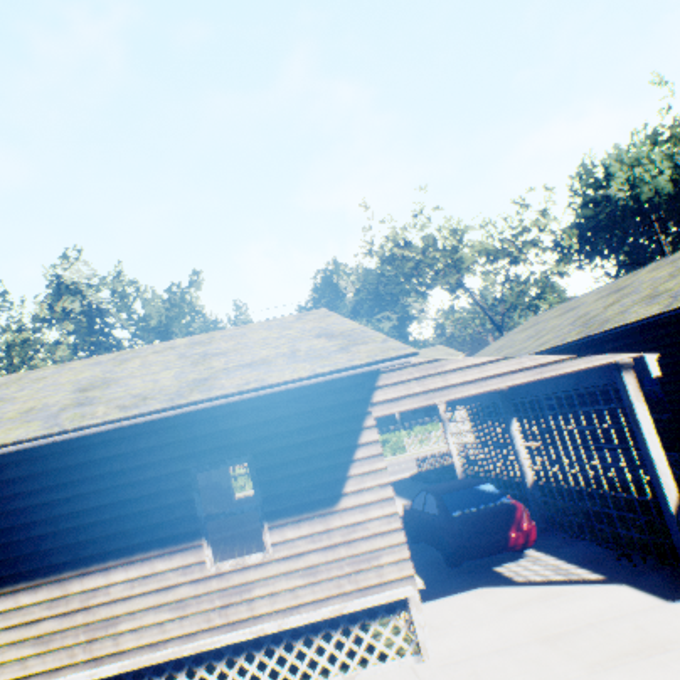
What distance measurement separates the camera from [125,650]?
787 cm

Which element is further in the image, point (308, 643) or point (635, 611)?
point (308, 643)

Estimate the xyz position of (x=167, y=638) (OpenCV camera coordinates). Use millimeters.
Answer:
(-2632, 4504, 8000)

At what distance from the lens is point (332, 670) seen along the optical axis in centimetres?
840

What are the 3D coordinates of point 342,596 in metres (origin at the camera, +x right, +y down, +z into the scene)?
(-0.02, 3.97, 8.53)

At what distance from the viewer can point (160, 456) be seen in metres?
8.45

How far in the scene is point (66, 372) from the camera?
1181 centimetres

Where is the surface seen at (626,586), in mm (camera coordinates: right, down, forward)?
(4777, 4198, 10003)

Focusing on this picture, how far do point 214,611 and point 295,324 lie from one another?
21.5 feet

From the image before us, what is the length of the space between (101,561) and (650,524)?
457 inches

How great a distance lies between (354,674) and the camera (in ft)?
27.6

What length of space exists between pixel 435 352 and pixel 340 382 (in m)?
60.2

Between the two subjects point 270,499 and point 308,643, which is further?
point 308,643

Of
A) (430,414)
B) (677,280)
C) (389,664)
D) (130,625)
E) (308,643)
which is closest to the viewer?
(130,625)

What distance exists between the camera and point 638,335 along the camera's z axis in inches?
605

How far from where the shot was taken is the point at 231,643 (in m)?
8.20

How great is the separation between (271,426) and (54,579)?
4021 millimetres

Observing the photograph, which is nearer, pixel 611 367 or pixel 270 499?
pixel 270 499

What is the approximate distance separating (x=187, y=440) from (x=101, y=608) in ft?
9.04

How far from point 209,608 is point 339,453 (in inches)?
121

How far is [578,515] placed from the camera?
1528 cm

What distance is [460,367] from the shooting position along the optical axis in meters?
9.54

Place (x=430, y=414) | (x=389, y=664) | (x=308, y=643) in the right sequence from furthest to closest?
1. (x=430, y=414)
2. (x=308, y=643)
3. (x=389, y=664)
